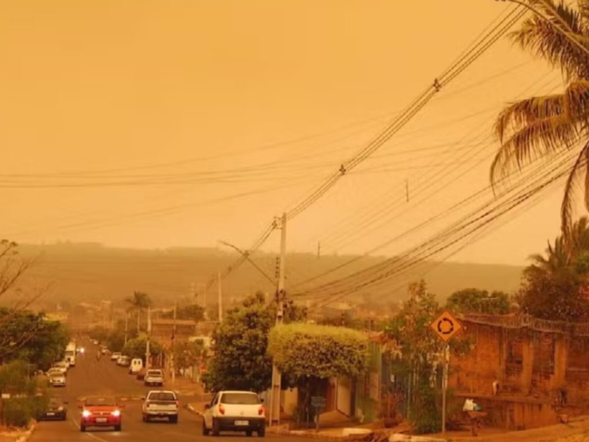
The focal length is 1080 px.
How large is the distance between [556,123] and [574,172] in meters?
1.84

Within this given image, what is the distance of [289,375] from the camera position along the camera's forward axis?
173 ft

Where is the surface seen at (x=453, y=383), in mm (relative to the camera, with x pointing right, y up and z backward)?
(6077, -6246, -41165)

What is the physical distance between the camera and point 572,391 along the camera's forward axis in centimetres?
3469

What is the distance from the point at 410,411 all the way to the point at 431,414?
5.99 feet

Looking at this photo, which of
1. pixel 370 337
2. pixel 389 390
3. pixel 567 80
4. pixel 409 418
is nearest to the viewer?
pixel 567 80

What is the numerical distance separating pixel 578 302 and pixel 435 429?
12.3m

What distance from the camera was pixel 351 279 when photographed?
62.4m

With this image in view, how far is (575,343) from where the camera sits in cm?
3570

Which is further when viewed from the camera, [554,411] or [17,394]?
[17,394]

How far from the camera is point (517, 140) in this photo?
29.0 metres

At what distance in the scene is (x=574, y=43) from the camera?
25.0 meters

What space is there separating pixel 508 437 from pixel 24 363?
41.0 meters

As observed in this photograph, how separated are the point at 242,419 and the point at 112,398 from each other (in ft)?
41.5

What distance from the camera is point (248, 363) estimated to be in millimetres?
61343

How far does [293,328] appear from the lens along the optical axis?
168 feet

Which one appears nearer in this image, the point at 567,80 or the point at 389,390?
the point at 567,80

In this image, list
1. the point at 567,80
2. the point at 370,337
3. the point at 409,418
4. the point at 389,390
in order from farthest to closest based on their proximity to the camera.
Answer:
1. the point at 370,337
2. the point at 389,390
3. the point at 409,418
4. the point at 567,80

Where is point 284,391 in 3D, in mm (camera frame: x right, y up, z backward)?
(-648, -10672, -67260)

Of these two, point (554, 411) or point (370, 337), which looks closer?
point (554, 411)

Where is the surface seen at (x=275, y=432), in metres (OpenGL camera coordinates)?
(-0.82, -9.37, -47.49)

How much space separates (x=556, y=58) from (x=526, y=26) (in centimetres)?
119

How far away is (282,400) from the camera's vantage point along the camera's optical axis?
68569 mm
